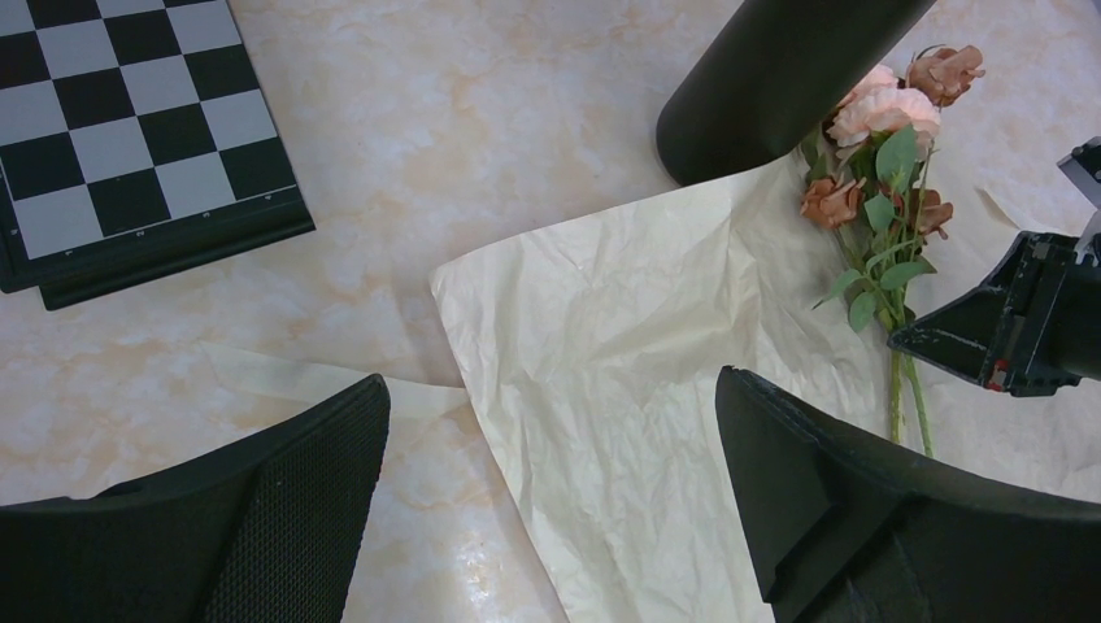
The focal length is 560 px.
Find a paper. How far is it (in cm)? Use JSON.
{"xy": [601, 310], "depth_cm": 37.3}
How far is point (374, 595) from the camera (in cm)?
32.9
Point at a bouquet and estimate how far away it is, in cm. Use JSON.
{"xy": [869, 200], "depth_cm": 43.8}
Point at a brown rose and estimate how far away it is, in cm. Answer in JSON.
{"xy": [941, 72], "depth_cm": 43.9}
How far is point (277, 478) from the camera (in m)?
0.09
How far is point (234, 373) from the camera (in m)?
0.34
